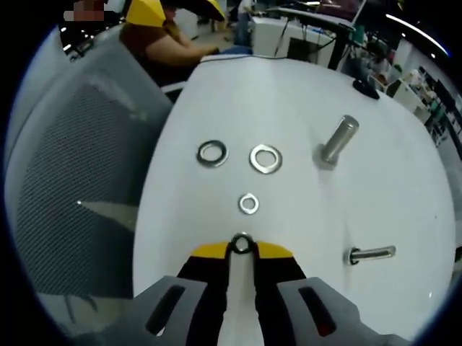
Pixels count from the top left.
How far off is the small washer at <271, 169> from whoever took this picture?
15.7 centimetres
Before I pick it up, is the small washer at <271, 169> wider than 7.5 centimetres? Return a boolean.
False
